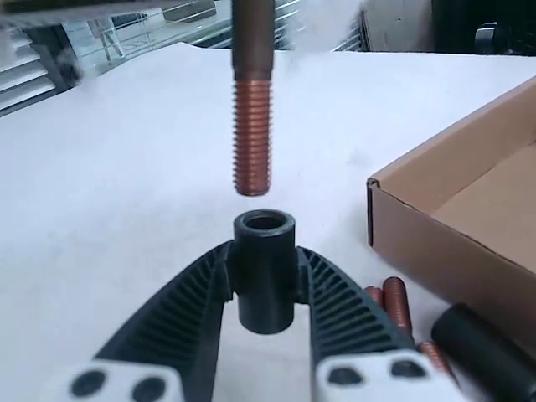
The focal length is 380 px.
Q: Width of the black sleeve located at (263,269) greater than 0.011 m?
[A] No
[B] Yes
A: B
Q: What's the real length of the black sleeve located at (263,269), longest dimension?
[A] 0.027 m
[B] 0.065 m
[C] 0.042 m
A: C
